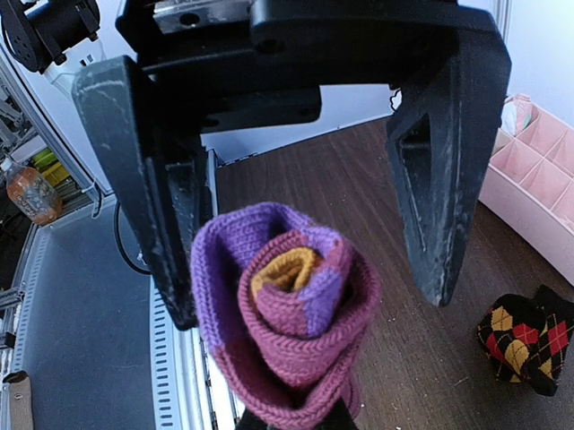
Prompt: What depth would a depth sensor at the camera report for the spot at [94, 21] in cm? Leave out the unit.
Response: 23.3

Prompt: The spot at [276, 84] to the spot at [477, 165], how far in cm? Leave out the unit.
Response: 7.0

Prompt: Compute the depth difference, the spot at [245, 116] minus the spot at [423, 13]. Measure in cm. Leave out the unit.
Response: 5.5

